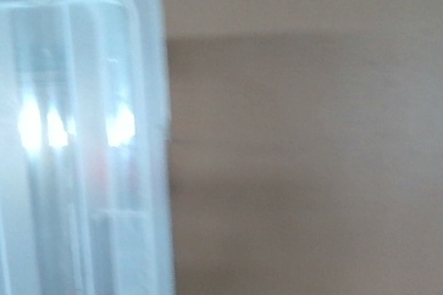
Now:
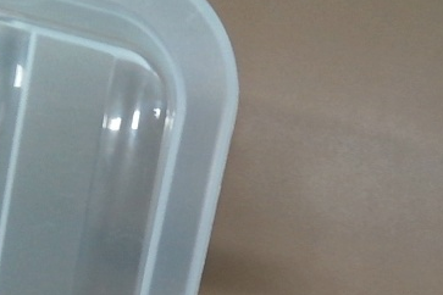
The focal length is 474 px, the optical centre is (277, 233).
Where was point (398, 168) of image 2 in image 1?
out of view
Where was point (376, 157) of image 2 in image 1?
out of view
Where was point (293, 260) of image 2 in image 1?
out of view
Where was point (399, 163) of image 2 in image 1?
out of view
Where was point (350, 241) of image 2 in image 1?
out of view
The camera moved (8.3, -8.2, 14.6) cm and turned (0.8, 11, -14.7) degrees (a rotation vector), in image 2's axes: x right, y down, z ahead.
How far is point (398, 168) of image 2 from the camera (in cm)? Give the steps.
In image 1: out of view, so can't triangulate
Estimated depth ≈ 32.3 cm
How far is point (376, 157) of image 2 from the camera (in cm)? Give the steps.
In image 1: out of view, so can't triangulate
Estimated depth ≈ 32.2 cm
